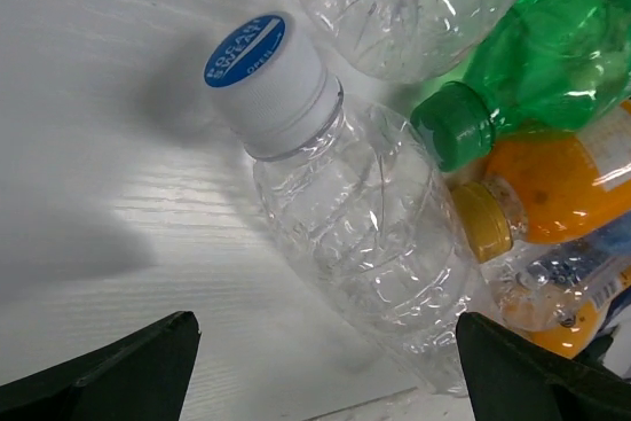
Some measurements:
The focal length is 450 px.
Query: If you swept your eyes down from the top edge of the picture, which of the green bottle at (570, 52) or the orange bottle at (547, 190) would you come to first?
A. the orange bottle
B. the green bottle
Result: B
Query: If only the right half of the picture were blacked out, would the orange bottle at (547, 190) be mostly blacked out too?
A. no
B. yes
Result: B
